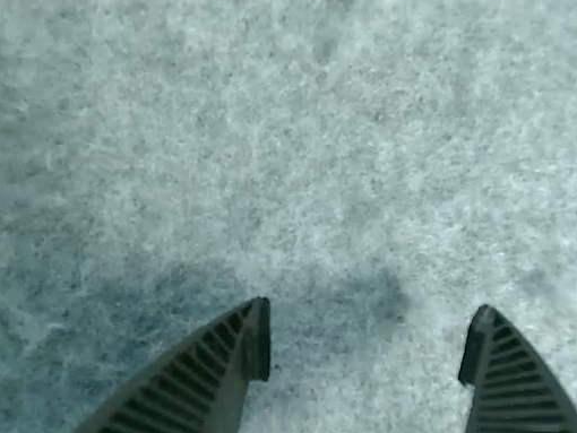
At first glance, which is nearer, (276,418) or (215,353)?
(215,353)

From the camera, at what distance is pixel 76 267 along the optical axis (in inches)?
5.70

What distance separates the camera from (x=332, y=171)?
5.93 inches

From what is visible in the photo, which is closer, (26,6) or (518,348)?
(518,348)

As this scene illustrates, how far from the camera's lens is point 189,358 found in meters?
0.103

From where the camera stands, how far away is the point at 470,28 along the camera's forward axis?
0.160m

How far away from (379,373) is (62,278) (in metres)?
0.092

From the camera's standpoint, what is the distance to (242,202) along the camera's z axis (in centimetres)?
14.9

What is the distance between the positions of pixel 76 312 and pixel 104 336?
1.0 cm

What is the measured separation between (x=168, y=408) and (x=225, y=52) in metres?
0.108

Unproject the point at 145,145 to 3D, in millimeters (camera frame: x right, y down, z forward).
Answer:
(-42, -21, 152)

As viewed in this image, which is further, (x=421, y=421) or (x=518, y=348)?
(x=421, y=421)

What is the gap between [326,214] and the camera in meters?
0.148

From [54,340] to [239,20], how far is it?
108 mm

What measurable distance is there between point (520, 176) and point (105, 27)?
13.4 centimetres

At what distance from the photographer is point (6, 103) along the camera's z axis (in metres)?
0.155

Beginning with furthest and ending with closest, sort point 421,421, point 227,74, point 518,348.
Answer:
point 227,74 → point 421,421 → point 518,348

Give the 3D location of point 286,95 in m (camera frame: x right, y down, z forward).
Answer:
(0.000, -0.037, 0.156)

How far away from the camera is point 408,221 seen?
0.484 ft

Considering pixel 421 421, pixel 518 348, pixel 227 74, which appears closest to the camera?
pixel 518 348

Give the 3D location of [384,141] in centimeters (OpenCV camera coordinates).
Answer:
(2.9, -2.2, 15.3)

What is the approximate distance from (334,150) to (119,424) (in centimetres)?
9.5

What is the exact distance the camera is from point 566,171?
0.493 ft
